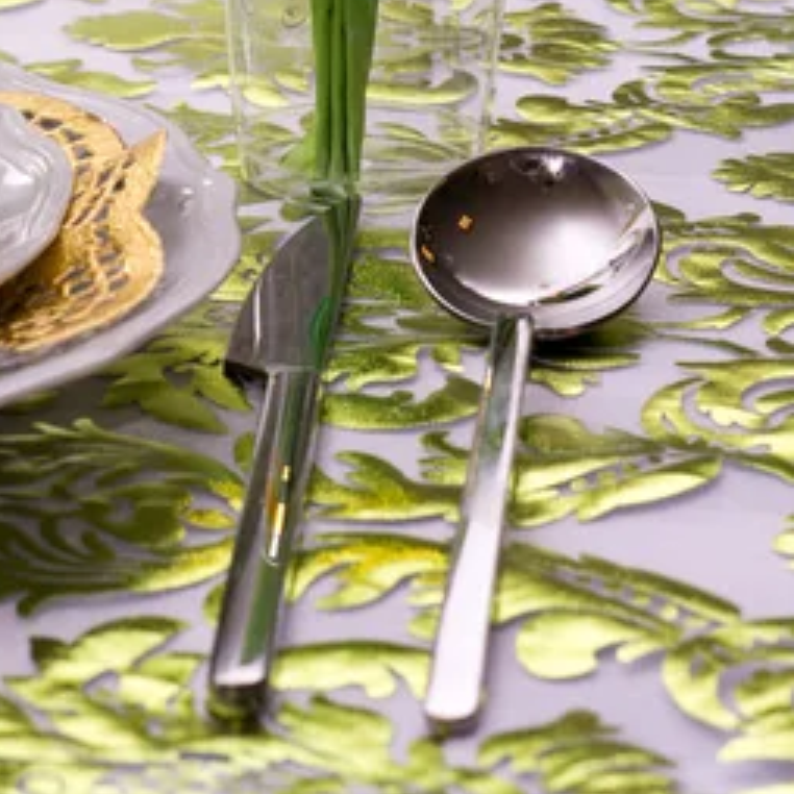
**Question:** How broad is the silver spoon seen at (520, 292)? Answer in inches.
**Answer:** around 1.5 in

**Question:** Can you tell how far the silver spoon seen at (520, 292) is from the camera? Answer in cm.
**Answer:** around 85.8 cm

